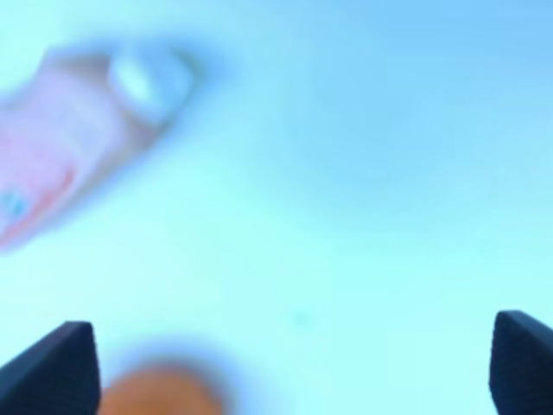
If we only count the gripper's forward direction, how far is the bottle at (92, 110) from the fingertips?
1. 6.4 cm
2. 12.1 cm
Answer: 2
Is the gripper currently to the right of the white cap at (152, 79), so that it must move left?
1. No
2. Yes
Answer: 2
how far left right up down to get on the bottle at (92, 110)
1. right by 8.1 cm and up by 2.9 cm
2. left by 8.1 cm and down by 2.9 cm
3. left by 8.1 cm and up by 2.9 cm
4. right by 8.1 cm and down by 2.9 cm
Answer: 3
I want to know how far the white cap at (152, 79) is from the camera.
1. 13.4 cm
2. 21.7 cm
Answer: 2
In the wrist cam view, is the white cap at (152, 79) up or down from where the gripper points, and by how much?
1. down by 4.2 cm
2. up by 4.2 cm
Answer: 2
